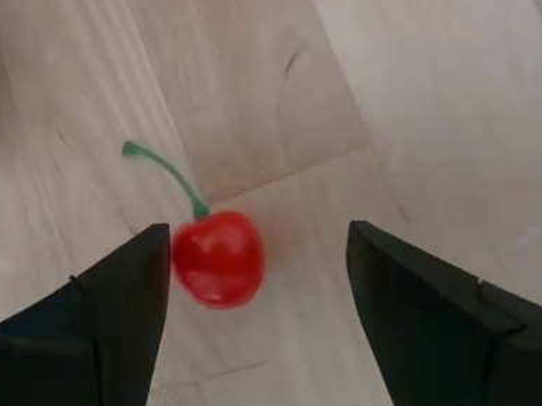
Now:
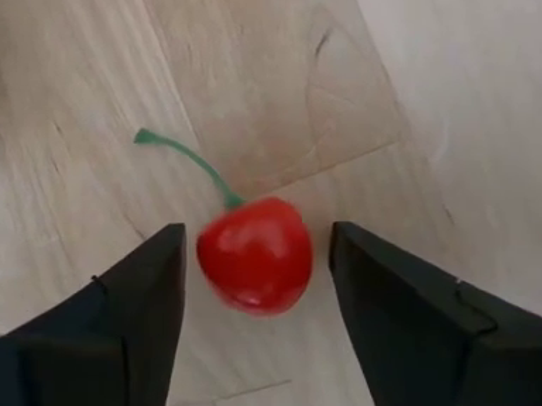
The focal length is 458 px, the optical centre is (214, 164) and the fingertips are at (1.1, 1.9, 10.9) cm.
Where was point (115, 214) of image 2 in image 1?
[110, 214]
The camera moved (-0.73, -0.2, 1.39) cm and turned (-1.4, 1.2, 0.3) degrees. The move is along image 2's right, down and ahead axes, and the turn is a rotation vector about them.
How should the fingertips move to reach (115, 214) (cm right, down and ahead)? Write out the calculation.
In image 1: (110, 214)
Lens distortion: small, but the point shifts too little to triangulate reliably
Estimated depth: about 12.1 cm
Right of the camera = (x - centre x) * depth / focal length = (115 - 214) * 12.1 / 458 = -2.6 cm
Down from the camera = (y - centre y) * depth / focal length = (214 - 164) * 12.1 / 458 = 1.3 cm
From the fingertips = (right, down, depth) - fingertips = (-2.6, 1.3, 12.1) - (1.1, 1.9, 10.9) = (-3.7, -0.6, 1.2) cm
Would the fingertips close on that exact spot? maybe
